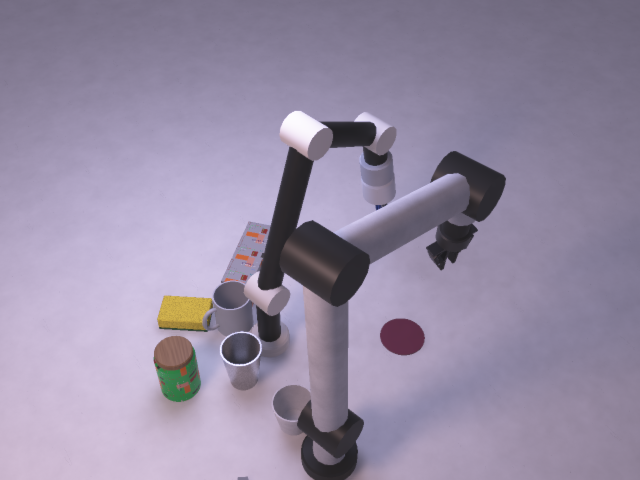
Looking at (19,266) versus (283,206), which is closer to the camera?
(283,206)

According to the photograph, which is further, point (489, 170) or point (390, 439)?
point (390, 439)

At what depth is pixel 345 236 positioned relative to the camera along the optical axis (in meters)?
0.99

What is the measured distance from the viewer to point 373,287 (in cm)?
174.4

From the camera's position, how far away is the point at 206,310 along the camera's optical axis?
5.398ft

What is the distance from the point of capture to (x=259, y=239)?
5.742 ft

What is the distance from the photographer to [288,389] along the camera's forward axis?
4.810ft

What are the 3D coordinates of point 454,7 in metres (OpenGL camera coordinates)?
(0.506, 0.875, -2.713)

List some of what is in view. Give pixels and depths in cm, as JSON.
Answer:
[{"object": "coaster", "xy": [402, 336], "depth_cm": 163.8}, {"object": "sponge", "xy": [184, 313], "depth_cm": 163.9}]

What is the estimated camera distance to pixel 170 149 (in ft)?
6.90

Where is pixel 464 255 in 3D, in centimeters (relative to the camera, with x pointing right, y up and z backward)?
(36.5, -3.9, -182.2)

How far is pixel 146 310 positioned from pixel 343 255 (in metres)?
0.88

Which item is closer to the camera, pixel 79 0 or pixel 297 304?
pixel 297 304

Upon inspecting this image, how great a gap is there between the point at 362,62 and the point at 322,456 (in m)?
1.48

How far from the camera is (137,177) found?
201.6 cm

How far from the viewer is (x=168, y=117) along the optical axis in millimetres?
2213

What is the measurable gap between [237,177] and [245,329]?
546mm

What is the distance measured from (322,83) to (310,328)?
143.2 centimetres
